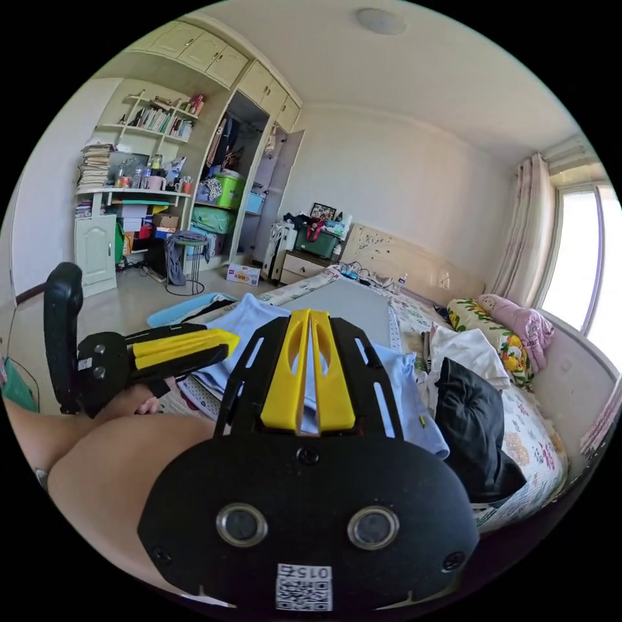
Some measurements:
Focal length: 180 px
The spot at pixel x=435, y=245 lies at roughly 7.6 feet from the camera.
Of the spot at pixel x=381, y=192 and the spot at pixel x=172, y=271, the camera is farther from the spot at pixel x=381, y=192.
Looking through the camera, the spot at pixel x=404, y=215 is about 7.7 feet away.
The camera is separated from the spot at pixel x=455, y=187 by 6.3 feet.
